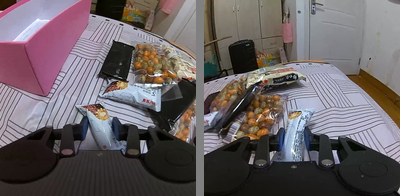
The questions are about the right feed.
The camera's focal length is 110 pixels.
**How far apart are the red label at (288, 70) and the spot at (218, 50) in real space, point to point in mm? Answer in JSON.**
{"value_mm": 1598}

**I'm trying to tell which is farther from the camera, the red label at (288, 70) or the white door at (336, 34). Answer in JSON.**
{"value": "white door"}

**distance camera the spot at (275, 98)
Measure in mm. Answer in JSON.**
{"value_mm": 229}

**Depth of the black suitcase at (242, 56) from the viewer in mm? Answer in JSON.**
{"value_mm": 1276}

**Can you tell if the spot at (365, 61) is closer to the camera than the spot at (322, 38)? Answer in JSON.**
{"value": false}

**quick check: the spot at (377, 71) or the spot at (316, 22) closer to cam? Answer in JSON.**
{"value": "spot at (316, 22)"}

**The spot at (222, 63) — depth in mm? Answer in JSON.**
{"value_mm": 1324}

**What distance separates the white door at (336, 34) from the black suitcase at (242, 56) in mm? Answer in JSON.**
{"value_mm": 1212}

